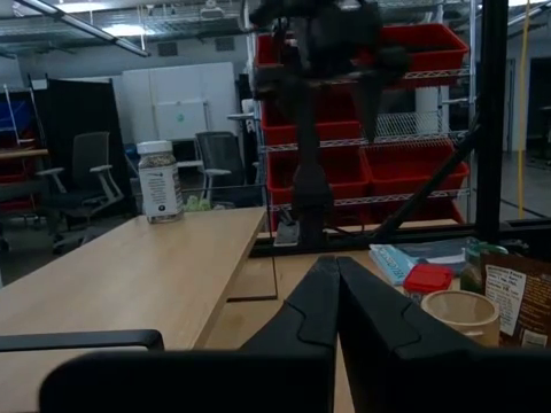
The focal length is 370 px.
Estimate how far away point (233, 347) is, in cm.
45.8
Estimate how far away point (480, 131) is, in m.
0.701
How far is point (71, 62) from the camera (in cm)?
469.3
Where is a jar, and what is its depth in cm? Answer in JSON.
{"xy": [157, 165], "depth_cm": 47.4}
